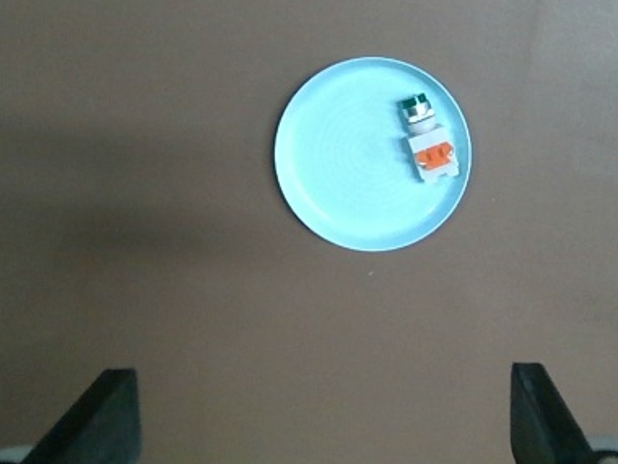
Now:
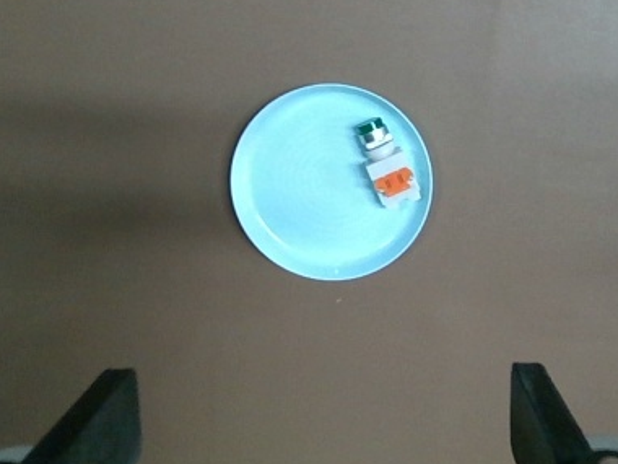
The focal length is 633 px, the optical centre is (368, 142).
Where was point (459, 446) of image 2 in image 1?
[480, 427]
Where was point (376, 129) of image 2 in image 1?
[419, 104]
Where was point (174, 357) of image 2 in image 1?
[206, 321]
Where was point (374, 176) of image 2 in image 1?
[416, 149]
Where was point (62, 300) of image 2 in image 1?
[100, 259]
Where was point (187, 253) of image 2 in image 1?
[226, 218]
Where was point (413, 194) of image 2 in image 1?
[452, 169]
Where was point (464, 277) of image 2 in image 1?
[495, 256]
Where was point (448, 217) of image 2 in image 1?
[482, 196]
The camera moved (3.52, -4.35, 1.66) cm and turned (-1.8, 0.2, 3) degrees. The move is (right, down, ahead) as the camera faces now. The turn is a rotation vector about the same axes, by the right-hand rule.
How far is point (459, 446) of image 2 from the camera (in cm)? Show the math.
In image 1: (480, 427)
Lens distortion: small
Corrected for the turn = (480, 427) rotated by (1.8, -0.2, -3) degrees = (490, 397)
Disparity in y = 397 − 446 = -49 px
Pixels from centre = 397 − 142 = 255 px
Depth = (focal length × move down − pixels from centre × move ahead) / disparity = (633 × (-4.35) − 255 × 1.66) / (-49) = (-2753.55 − 423.3) / (-49) = -3176.85 / (-49) = 64.8 cm
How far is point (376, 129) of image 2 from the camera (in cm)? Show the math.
In image 1: (419, 104)
Lens distortion: small
Corrected for the turn = (419, 104) rotated by (1.8, -0.2, -3) degrees = (414, 81)
Disparity in y = 81 − 129 = -48 px
Pixels from centre = 81 − 142 = -61 px
Depth = (focal length × move down − pixels from centre × move ahead) / disparity = (633 × (-4.35) − (-61) × 1.66) / (-48) = (-2753.55 − (-101.26)) / (-48) = -2652.29 / (-48) = 55.3 cm
